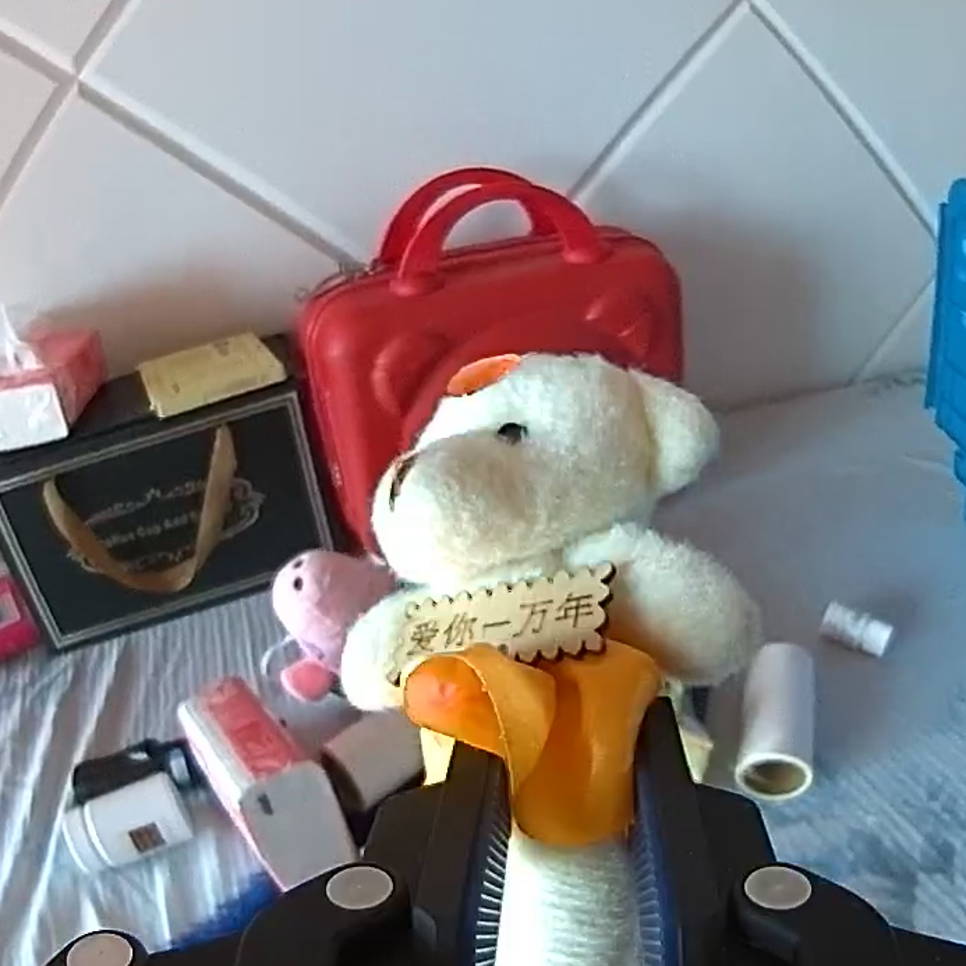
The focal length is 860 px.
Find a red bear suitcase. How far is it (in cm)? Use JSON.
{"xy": [381, 335], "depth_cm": 59.2}
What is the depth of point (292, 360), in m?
0.644
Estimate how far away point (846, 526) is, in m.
0.739
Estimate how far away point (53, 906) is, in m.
0.430
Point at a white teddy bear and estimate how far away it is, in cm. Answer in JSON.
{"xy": [535, 473], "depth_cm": 12.9}
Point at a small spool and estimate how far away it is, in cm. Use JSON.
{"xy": [777, 693], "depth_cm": 52.3}
